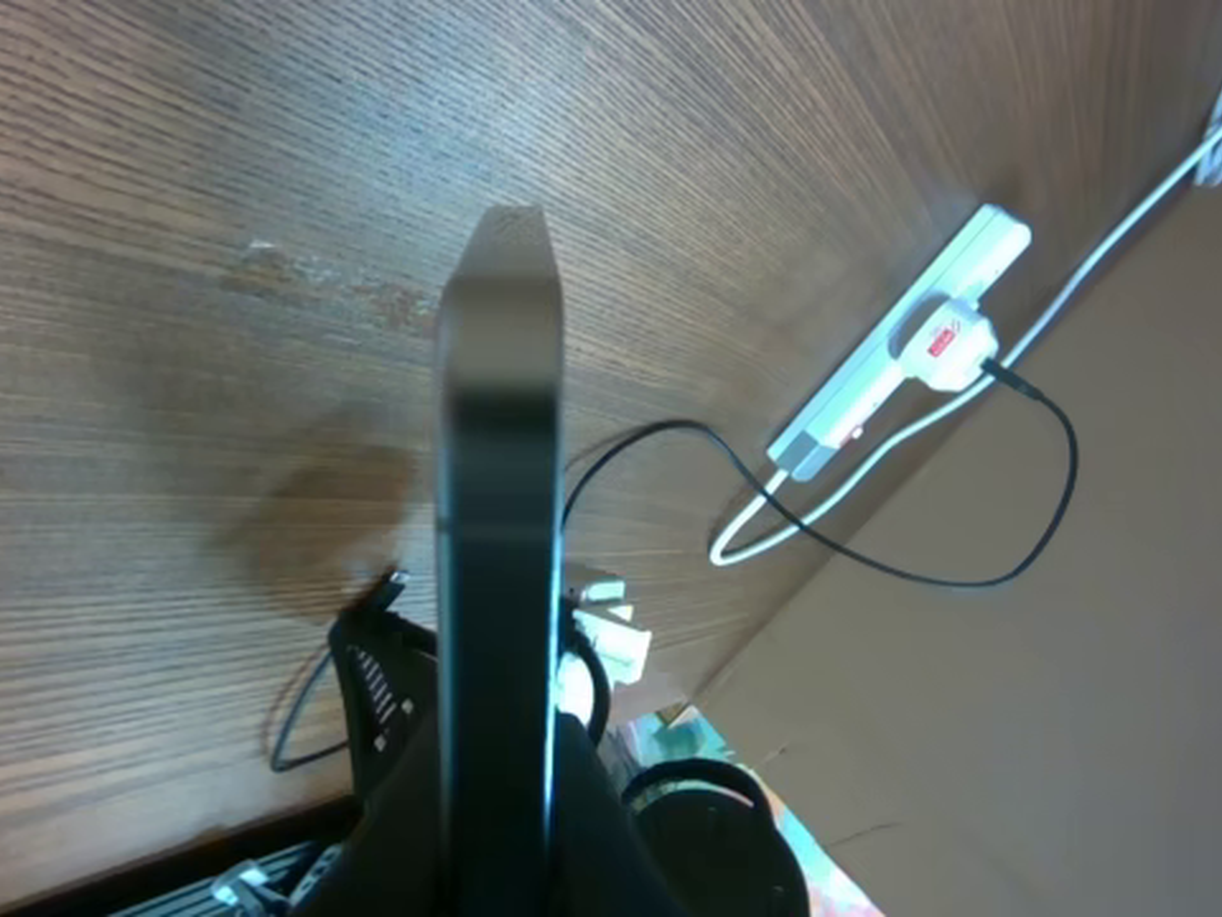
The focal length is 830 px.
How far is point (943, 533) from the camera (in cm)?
87.3
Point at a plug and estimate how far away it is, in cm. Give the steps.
Location: (943, 355)
Endpoints: (921, 322), (978, 373)
Span in the image = √((978 - 921)² + (373 - 322)²) = 76 px
Physical span ≈ 4.8 cm
Depth = focal length × physical span / span in the image = 830 × 4.8 / 76 = 52.4 cm
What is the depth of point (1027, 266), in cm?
62.2
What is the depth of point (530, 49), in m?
0.230
